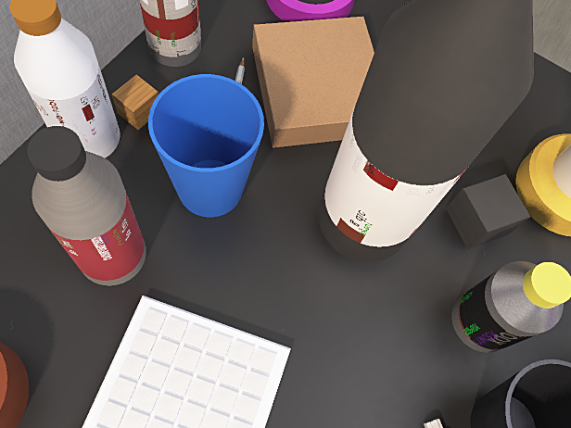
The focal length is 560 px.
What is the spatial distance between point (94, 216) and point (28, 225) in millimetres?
167

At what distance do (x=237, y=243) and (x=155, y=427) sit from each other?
0.167 metres

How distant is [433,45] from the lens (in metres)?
0.285

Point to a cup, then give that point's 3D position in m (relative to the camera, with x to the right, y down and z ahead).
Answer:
(207, 139), at (-0.070, -0.067, 0.506)

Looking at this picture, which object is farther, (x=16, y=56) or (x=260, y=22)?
(x=260, y=22)

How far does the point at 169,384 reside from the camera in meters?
0.437

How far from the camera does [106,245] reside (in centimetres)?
40.3

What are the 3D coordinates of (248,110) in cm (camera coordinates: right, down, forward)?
(-2.9, -8.2, 44.9)

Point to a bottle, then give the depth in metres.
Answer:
(512, 305), 0.411 metres

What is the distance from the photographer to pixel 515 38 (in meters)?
0.276

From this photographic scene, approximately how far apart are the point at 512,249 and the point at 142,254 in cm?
33.8

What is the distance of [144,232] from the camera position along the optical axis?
19.78 inches

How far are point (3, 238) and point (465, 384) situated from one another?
415 millimetres

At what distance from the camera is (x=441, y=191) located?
1.277 feet

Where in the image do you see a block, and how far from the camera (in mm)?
(134,101), 519 mm

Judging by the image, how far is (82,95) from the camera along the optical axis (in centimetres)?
44.0

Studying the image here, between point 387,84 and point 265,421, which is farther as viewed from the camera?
point 265,421

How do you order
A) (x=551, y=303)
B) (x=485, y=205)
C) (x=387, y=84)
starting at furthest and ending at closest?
1. (x=485, y=205)
2. (x=551, y=303)
3. (x=387, y=84)

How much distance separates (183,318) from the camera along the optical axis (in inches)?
18.16

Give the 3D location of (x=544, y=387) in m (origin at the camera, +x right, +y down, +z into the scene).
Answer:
(0.200, 0.134, 0.436)
